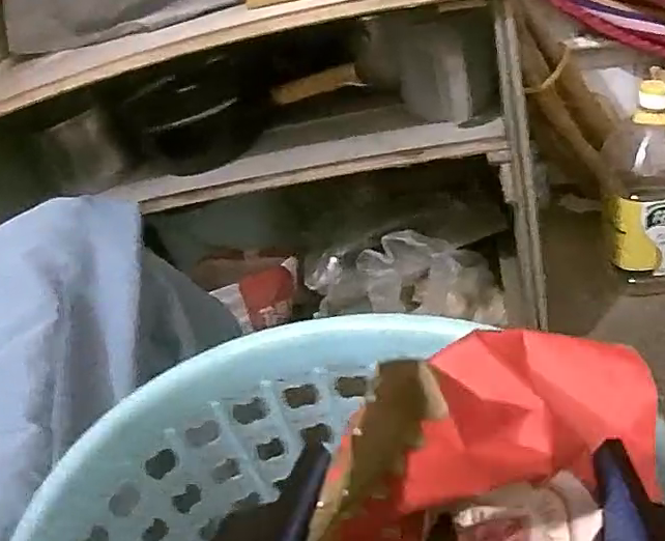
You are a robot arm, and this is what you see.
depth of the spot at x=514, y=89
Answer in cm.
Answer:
Somewhere near 64.0 cm.
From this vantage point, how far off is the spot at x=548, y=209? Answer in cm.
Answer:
About 111.5 cm.
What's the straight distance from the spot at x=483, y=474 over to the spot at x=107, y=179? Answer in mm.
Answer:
Roughly 882 mm.
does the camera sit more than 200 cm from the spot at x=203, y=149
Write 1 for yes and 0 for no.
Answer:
0
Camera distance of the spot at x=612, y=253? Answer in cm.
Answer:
Close to 94.4 cm.
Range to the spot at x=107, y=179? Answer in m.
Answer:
Looks like 0.895 m.
